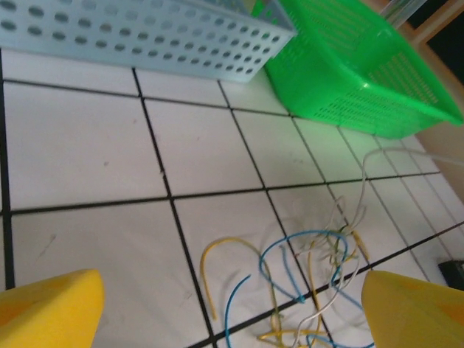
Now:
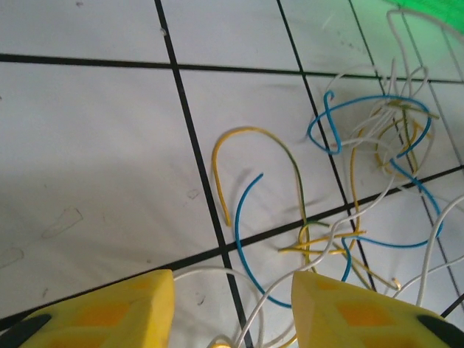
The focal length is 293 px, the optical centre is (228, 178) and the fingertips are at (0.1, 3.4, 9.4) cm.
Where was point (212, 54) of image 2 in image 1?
[197, 185]
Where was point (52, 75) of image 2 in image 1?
[85, 216]
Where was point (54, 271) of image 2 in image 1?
out of view
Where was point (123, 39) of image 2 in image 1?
[134, 183]
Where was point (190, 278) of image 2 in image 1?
out of view
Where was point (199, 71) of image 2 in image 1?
[188, 198]
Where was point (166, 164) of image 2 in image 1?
[165, 274]
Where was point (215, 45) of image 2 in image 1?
[199, 177]
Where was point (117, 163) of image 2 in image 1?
[130, 277]
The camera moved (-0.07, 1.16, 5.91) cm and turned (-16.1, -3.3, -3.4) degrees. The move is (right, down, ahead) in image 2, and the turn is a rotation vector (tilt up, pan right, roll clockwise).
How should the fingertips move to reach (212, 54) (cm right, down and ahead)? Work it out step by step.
In image 1: (197, 185)
Lens distortion: small
Without the rotation = (197, 185) rotated by (16.1, 3.3, 3.4) degrees = (215, 100)
Parallax in y = 100 - 54 = 46 px
Pixels from centre = 100 - 178 = -78 px
Depth = (focal length · move down - pixels from centre · move ahead) / parallax = (293 · 1.16 - (-78) · 5.91) / 46 = (339.88 - (-460.98)) / 46 = 800.86 / 46 = 17.4 cm
Right of the camera = (x - centre x) · depth / focal length = (212 - 228) · 17.4 / 293 = -1.0 cm
Down from the camera = (y - centre y) · depth / focal length = (54 - 178) · 17.4 / 293 = -7.4 cm
Offset = (right, down, depth) - fingertips = (-1.0, -7.4, 17.4) - (0.1, 3.4, 9.4) = (-1.1, -10.8, 8.0) cm
If I closed now, would that point be between the fingertips? no
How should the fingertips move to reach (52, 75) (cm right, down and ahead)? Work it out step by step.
In image 1: (85, 216)
Lens distortion: small
Without the rotation = (85, 216) rotated by (16.1, 3.3, 3.4) degrees = (105, 125)
Parallax in x = 105 - 52 = 53 px
Pixels from centre = 105 - 228 = -123 px
Depth = (focal length · move right - pixels from centre · move ahead) / parallax = (293 · (-0.07) - (-123) · 5.91) / 53 = (-20.51 - (-726.93)) / 53 = 706.42 / 53 = 13.3 cm
Right of the camera = (x - centre x) · depth / focal length = (52 - 228) · 13.3 / 293 = -8.0 cm
Down from the camera = (y - centre y) · depth / focal length = (75 - 178) · 13.3 / 293 = -4.7 cm
Offset = (right, down, depth) - fingertips = (-8.0, -4.7, 13.3) - (0.1, 3.4, 9.4) = (-8.1, -8.1, 3.9) cm
If I closed now, would that point be between the fingertips? no
